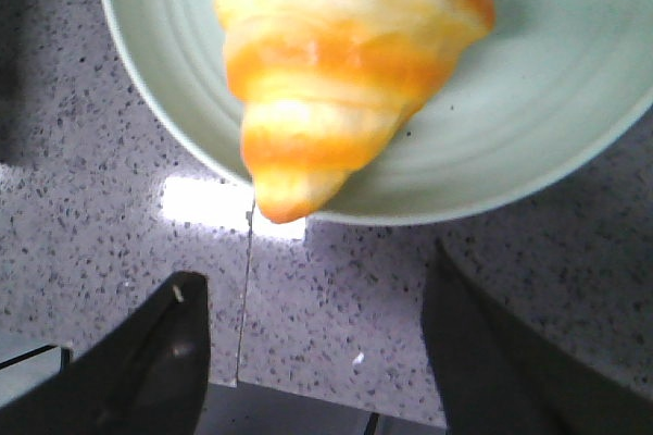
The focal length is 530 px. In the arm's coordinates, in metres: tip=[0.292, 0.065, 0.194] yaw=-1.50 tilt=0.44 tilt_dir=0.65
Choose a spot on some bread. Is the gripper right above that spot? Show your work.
Bread: at (350, 13)
Going straight down, the gripper lands at: (372, 247)
Error right in the image ≈ 0.005 m, after correcting for the viewing angle (in raw pixels, the point is left of the landing spot)
Error up in the image ≈ 0.070 m
Image right, in the arm's axes = (cos(yaw), sin(yaw)) = (cos(-1.50), sin(-1.50)) = (0.071, -0.997)
Image up, in the arm's axes = (-sin(yaw), cos(yaw)) = (0.997, 0.071)
Move = error right × image right + error up × image up = 0.005 × (0.071, -0.997) + 0.070 × (0.997, 0.071) = (0.070, 0.000) m
Goal = tip + move = (0.292, 0.065) + (0.070, 0.000) = (0.362, 0.065) m
Distance to move = √(0.070² + 0.000²) = 0.070 m
Lined up (within 0.02 m)? 0.070 ≥ 0.02, so no
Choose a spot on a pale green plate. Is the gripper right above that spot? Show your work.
Pale green plate: at (550, 89)
Going straight down, the gripper lands at: (372, 247)
Error right in the image ≈ 0.060 m
Error up in the image ≈ 0.054 m
Image right, in the arm's axes = (cos(yaw), sin(yaw)) = (cos(-1.50), sin(-1.50)) = (0.071, -0.997)
Image up, in the arm's axes = (-sin(yaw), cos(yaw)) = (0.997, 0.071)
Move = error right × image right + error up × image up = 0.060 × (0.071, -0.997) + 0.054 × (0.997, 0.071) = (0.058, -0.056) m
Goal = tip + move = (0.292, 0.065) + (0.058, -0.056) = (0.350, 0.009) m
Distance to move = √(0.058² + (-0.056)²) = 0.081 m
Lined up (within 0.02 m)? 0.081 ≥ 0.02, so no
